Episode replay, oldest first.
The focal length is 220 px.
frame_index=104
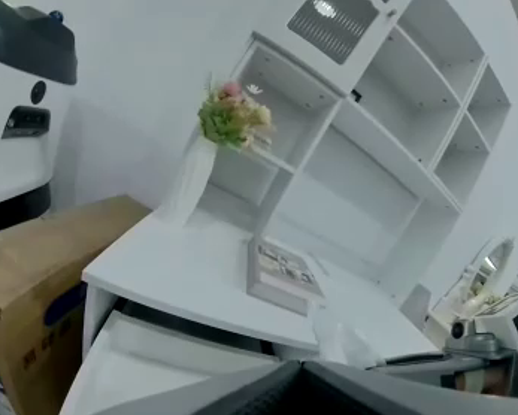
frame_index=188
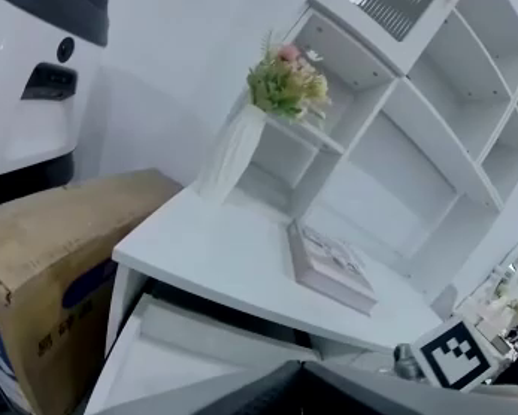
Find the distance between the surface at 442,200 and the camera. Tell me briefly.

Depth: 0.873 m.

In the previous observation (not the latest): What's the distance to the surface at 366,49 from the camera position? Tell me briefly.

0.577 m or so.

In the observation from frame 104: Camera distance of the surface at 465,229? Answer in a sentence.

The camera is 1.098 m from the surface at 465,229.

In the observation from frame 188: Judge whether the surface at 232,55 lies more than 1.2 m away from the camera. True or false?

False

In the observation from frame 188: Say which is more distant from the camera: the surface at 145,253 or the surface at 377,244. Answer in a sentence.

My answer is the surface at 377,244.

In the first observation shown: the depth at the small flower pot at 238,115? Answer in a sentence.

The camera is 0.493 m from the small flower pot at 238,115.

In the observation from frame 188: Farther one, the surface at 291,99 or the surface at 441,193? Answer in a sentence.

The surface at 441,193 is the more distant one.

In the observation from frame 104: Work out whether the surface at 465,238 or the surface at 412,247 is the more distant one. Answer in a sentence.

The surface at 465,238 is farther.

